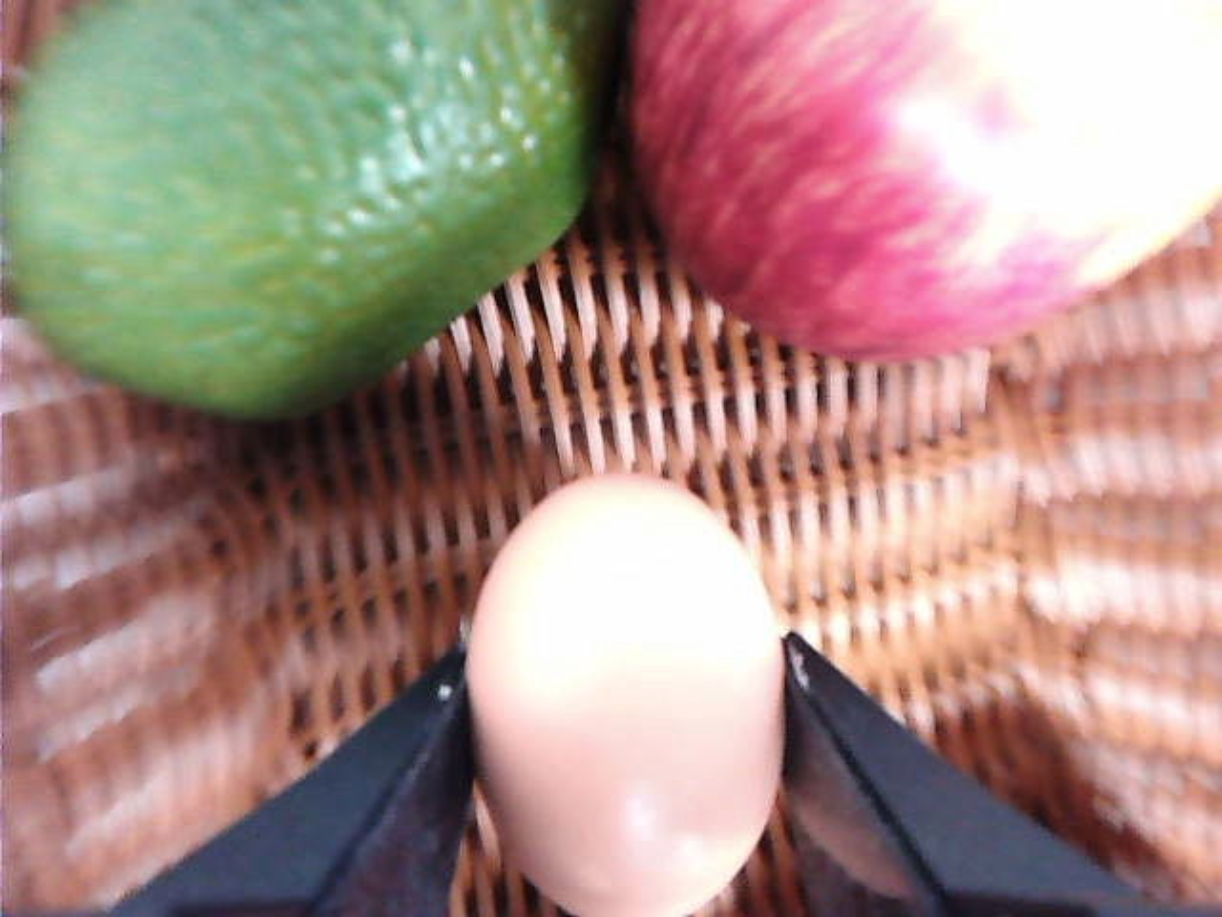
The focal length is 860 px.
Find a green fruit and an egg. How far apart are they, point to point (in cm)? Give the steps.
Green fruit: at (264, 191), depth ≈ 8.7 cm
Egg: at (625, 667), depth ≈ 10.2 cm
Gap in the image plane ≈ 6.3 cm
Depth gap = 10.2 − 8.7 = 1.5 cm
Total distance = √(gap in the image plane² + depth gap²) = √(6.3² + 1.5²) = 6.5 cm
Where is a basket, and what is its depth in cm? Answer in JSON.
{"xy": [986, 526], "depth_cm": 15.6}
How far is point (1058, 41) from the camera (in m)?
0.076
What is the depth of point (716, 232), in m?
0.099
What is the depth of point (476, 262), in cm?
10.5
